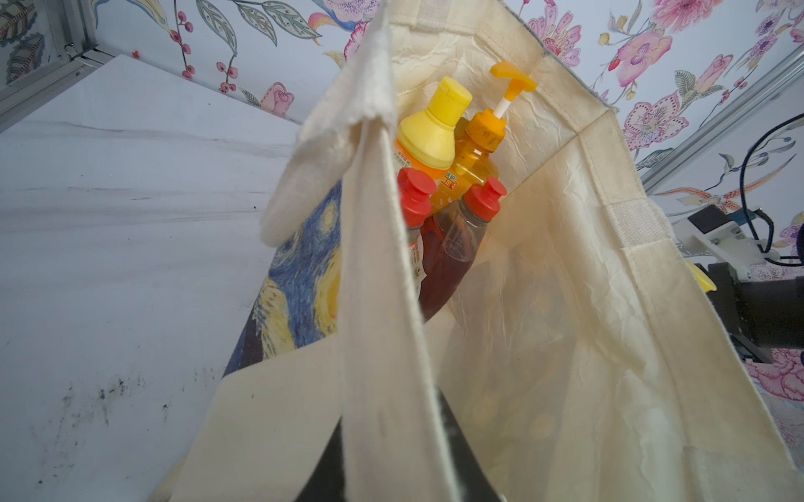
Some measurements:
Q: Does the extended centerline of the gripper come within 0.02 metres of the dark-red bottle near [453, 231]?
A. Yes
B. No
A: B.
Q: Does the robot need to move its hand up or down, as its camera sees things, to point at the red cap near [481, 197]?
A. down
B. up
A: B.
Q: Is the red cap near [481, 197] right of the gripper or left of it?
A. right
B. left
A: A.
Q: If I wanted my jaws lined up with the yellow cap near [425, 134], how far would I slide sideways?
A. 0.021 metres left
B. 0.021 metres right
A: B.
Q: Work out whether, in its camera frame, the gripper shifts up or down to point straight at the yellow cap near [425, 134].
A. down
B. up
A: B.
